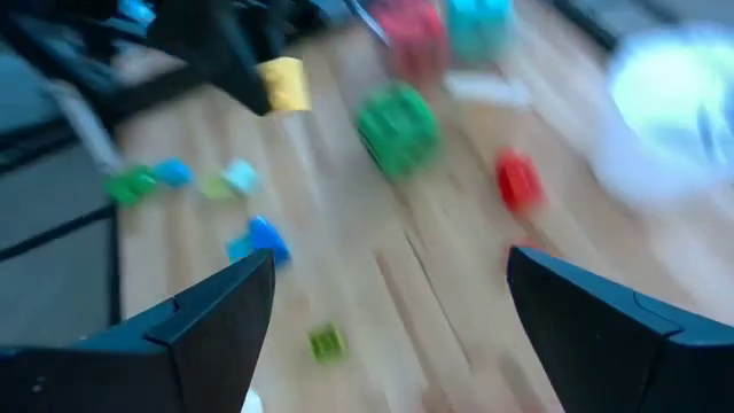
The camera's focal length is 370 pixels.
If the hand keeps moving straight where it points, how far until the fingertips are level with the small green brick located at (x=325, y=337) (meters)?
0.214m
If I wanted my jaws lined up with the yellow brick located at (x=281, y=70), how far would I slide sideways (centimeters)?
6.2cm to the left
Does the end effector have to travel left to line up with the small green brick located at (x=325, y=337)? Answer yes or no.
yes
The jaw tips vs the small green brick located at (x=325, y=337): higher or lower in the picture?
higher
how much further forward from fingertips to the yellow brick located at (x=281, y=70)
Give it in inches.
5.7in
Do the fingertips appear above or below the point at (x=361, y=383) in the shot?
above
